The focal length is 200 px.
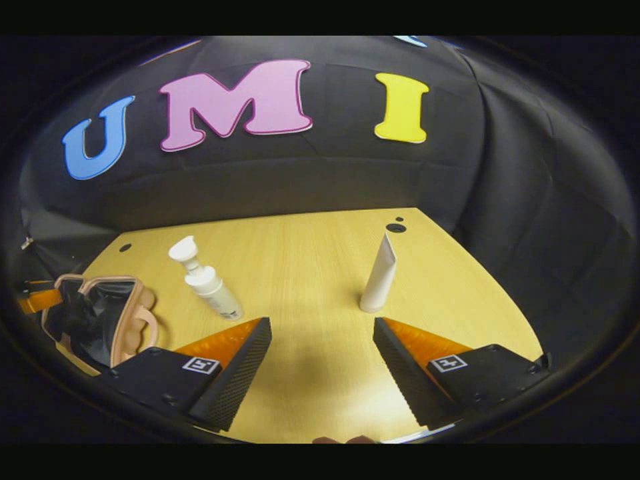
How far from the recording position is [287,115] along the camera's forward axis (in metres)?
0.380

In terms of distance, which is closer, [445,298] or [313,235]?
[445,298]

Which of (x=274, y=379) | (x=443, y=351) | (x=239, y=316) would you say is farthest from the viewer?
(x=239, y=316)

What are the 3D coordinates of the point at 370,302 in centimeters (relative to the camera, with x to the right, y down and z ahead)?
(7.9, 10.9, 29.4)

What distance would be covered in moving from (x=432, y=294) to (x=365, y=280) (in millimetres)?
145

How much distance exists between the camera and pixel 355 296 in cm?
34.7

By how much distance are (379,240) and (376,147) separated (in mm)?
291

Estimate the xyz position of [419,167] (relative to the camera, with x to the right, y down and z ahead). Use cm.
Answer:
(31.0, -26.8, 53.5)

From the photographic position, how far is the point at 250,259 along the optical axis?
17.38 inches

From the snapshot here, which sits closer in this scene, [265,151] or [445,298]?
[445,298]

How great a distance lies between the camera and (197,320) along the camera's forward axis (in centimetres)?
28.8

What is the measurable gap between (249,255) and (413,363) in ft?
1.432

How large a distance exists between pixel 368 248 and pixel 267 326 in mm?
371

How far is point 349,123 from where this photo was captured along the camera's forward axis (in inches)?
16.49

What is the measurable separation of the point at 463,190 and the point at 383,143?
409mm

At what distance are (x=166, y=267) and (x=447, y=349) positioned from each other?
58.0 cm

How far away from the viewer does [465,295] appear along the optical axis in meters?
0.328

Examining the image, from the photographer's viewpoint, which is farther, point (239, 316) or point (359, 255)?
point (359, 255)

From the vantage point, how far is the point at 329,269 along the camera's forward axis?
1.342ft

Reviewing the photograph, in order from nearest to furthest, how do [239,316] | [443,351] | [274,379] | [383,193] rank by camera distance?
[443,351] → [274,379] → [239,316] → [383,193]

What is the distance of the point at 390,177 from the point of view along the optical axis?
0.559 metres

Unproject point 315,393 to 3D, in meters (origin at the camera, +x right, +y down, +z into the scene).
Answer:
(-0.005, 0.229, 0.190)

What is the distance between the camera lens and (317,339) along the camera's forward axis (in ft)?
0.902
